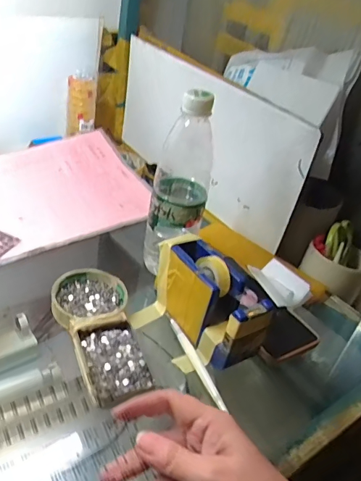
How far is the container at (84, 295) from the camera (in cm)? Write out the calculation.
Edges: (51, 299), (128, 299)
Physical size ≈ 8.7 cm
Apparent size = 128 − 51 = 77 px
Focal length ≈ 430 px
Depth = focal length × physical size / apparent size = 430 × 8.7 / 77 = 48.6 cm
